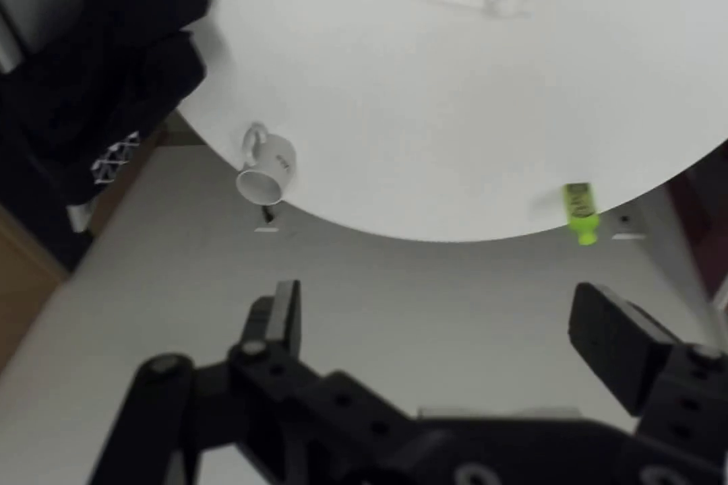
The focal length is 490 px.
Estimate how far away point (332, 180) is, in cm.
92.2
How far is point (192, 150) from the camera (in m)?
1.761
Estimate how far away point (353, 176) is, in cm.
90.3
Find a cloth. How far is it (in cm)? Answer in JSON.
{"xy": [93, 91], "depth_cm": 49.0}
